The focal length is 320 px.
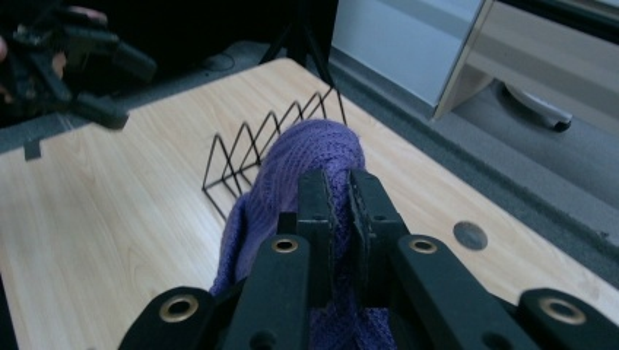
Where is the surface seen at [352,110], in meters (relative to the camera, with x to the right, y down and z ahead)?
(0.087, -0.129, 0.635)

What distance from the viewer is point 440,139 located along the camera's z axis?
1.496 metres

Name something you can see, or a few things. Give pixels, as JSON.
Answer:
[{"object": "knit fabric", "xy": [307, 156]}]

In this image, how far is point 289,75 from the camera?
2.293 ft

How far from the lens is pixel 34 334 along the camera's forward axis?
33.6 cm

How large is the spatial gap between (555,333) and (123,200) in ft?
1.672

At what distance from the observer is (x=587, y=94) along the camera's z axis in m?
1.095

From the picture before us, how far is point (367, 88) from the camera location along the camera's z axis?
174.6 centimetres

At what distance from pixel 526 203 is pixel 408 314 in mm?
1475

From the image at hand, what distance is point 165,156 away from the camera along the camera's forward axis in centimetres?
51.9

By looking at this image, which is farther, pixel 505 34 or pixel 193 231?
pixel 505 34

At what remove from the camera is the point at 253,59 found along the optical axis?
1928mm

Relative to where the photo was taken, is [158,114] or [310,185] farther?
[158,114]

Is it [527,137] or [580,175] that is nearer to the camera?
[580,175]

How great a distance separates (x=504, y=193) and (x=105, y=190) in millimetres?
1384

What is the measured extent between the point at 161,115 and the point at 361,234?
0.592m

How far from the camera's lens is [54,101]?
253 mm

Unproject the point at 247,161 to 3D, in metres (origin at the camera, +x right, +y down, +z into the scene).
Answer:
(-0.101, -0.022, 0.523)
